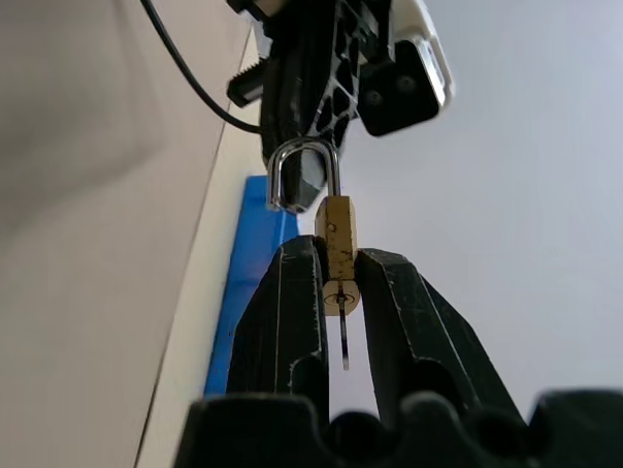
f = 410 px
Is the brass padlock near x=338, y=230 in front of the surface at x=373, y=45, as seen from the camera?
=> yes
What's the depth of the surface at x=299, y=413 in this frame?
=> From the lens, the surface at x=299, y=413 is about 0.056 m away.
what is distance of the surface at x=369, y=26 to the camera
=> Seen from the camera, the surface at x=369, y=26 lies at a depth of 0.154 m.
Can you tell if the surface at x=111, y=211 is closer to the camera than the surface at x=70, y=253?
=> no
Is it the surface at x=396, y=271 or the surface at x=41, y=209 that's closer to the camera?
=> Out of the surface at x=396, y=271 and the surface at x=41, y=209, closest to the camera is the surface at x=396, y=271.
